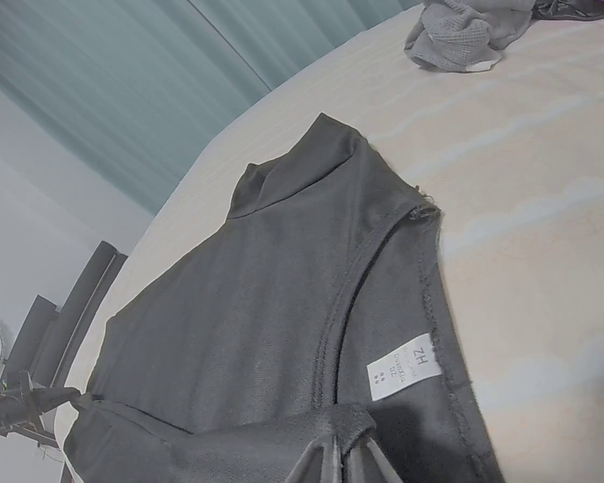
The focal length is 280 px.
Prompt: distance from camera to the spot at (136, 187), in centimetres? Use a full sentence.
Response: The spot at (136, 187) sits 230.1 centimetres from the camera.

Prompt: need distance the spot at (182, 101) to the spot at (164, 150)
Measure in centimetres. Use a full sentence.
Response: The segment joining the spot at (182, 101) and the spot at (164, 150) has a length of 45.7 centimetres.

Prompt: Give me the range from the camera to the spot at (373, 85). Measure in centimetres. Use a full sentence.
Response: The spot at (373, 85) appears at a camera distance of 36.9 centimetres.

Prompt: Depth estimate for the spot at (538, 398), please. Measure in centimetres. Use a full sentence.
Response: The spot at (538, 398) sits 6.6 centimetres from the camera.

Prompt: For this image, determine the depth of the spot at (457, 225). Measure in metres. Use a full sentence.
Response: The spot at (457, 225) is at a depth of 0.137 metres.

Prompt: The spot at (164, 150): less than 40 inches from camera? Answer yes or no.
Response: No.

